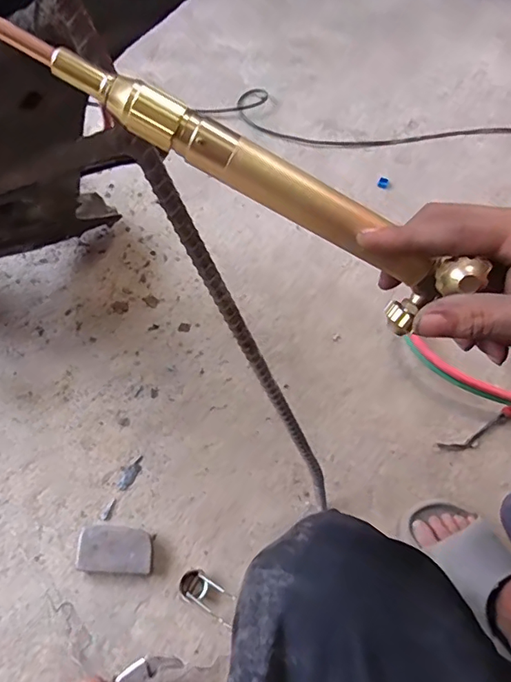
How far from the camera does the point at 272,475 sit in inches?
30.17

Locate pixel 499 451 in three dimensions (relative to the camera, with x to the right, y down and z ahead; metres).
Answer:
(0.390, 0.176, 0.794)

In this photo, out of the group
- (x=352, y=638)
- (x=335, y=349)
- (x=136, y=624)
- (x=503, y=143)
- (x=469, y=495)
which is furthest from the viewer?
(x=503, y=143)

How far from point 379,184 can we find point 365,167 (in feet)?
0.174

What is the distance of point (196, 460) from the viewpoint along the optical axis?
2.534 ft

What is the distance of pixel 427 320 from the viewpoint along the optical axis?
266 millimetres

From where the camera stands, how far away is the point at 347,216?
0.276m

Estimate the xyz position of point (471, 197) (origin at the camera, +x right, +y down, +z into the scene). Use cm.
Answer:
(45.9, -30.5, 105.6)

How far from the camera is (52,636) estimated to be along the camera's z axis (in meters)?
0.660

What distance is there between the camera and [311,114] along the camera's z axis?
113.4 centimetres

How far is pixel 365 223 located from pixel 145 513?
23.80 inches

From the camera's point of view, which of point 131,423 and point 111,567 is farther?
point 131,423

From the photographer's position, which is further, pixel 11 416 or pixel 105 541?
pixel 11 416

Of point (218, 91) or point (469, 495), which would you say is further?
point (218, 91)

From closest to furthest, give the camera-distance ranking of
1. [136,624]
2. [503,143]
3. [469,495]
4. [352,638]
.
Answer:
1. [352,638]
2. [136,624]
3. [469,495]
4. [503,143]

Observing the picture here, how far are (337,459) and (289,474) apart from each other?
0.079 m

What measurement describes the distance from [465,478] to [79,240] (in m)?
0.806

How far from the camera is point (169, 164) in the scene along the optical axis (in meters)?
1.012

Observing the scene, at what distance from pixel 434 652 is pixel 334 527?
9.4 centimetres

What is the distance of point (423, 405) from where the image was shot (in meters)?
0.829

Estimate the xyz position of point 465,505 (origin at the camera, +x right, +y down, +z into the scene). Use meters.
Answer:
(0.315, 0.248, 0.746)

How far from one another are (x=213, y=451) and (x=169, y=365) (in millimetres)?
169

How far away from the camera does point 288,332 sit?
89.5 centimetres
